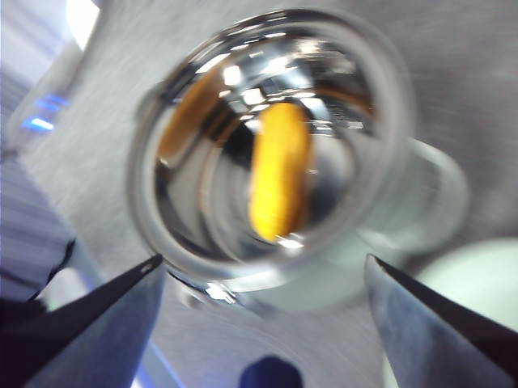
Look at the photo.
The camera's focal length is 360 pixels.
the yellow-orange corn located at [280, 170] side-to-side offset relative to the gripper (m; use signs: + is right)	0.013
TCP lateral offset to the steamer located at [153, 162] (m; use signs: + is right)	-0.099
gripper approach offset of the yellow-orange corn located at [280, 170] (m)	0.183
axial distance tip to the steamer located at [153, 162] (m)	0.197
